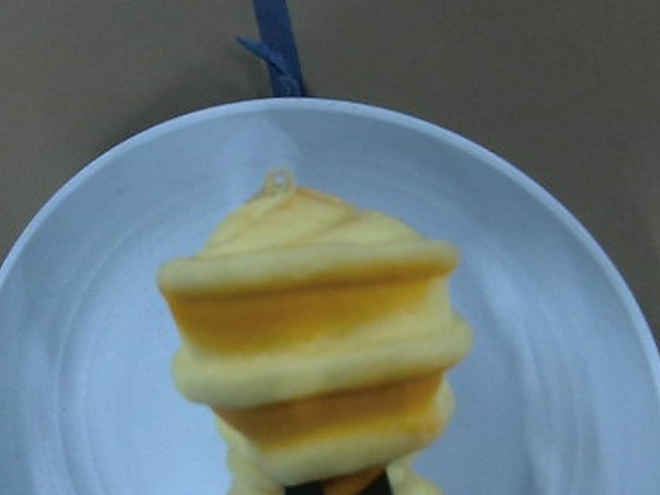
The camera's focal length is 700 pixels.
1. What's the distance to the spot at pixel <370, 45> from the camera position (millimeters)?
206 mm
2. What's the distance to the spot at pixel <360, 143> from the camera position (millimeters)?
189 mm
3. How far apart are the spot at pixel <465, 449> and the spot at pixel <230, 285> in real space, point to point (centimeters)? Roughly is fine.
12 cm
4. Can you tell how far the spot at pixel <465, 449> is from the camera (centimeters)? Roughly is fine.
22 cm
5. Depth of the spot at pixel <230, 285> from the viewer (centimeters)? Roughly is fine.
13 cm
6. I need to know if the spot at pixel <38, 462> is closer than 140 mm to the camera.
no
